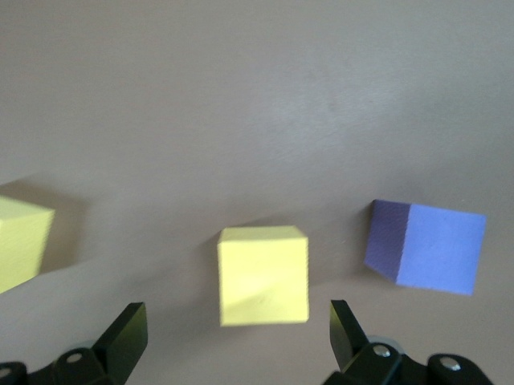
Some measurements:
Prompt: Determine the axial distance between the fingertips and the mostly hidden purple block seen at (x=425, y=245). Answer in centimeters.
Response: About 5.9 cm

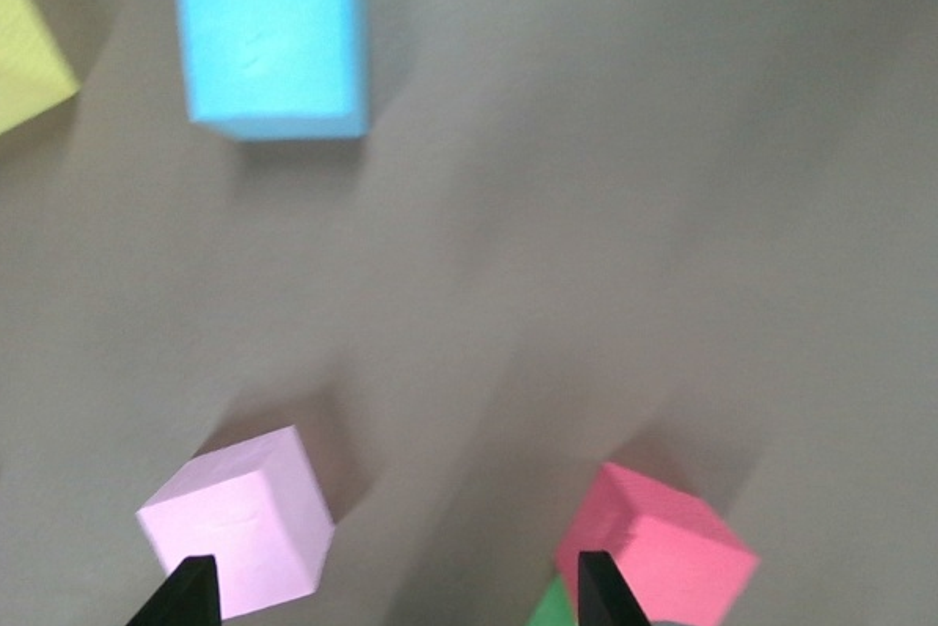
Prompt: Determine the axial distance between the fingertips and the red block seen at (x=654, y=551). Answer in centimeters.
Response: About 9.2 cm

